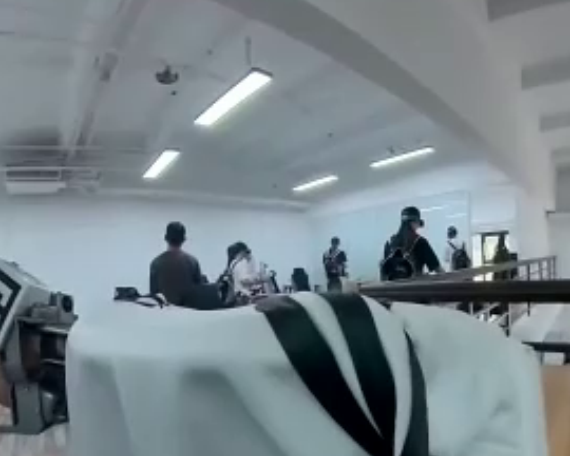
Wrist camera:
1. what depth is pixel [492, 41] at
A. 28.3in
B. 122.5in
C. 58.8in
B.
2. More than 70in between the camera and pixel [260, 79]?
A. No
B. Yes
B.
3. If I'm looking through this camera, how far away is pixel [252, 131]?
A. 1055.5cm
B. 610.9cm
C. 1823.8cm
B.
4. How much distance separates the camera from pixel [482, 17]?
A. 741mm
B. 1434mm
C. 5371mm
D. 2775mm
D.
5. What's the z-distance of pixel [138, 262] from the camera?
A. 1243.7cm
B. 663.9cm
B.
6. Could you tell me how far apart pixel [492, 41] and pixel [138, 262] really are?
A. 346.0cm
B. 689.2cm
B.
